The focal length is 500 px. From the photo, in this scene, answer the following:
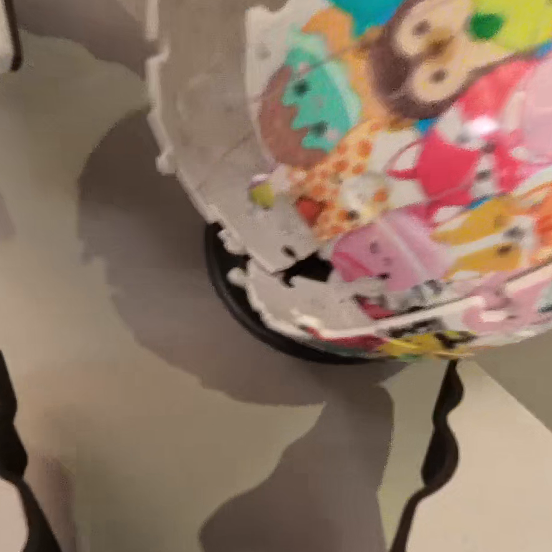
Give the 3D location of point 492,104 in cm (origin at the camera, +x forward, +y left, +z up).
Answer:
(7.4, -2.7, 2.0)

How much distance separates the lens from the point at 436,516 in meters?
0.074

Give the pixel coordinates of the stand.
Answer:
(236, 297)

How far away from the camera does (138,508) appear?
13.5 cm

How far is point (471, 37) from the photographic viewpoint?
7.3 cm

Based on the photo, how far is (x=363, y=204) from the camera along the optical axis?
0.082 m

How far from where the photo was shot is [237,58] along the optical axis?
3.31 inches

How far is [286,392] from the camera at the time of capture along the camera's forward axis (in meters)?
0.160

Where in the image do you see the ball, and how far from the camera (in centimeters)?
(469, 45), 7.3 centimeters

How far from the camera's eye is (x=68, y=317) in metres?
0.162

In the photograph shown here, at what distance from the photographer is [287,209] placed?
0.293 ft
